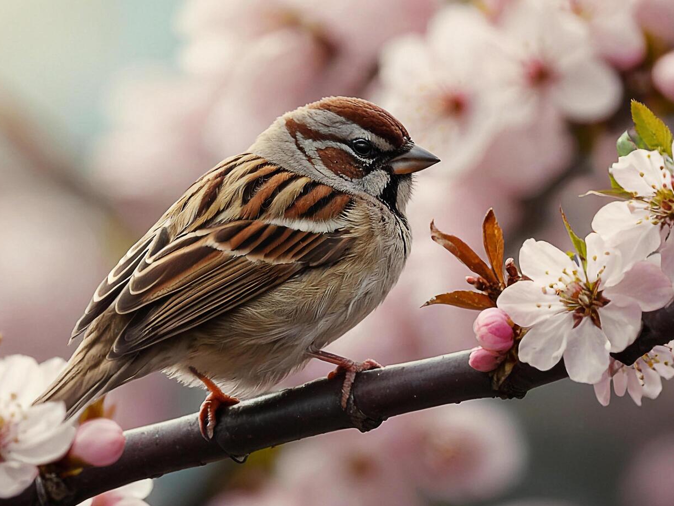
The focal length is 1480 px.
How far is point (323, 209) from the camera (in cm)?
42.2
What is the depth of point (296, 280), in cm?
40.4
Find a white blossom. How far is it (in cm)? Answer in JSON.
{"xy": [581, 306], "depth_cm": 29.9}
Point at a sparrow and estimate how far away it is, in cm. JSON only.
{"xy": [257, 264], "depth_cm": 40.6}
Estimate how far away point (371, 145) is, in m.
0.430
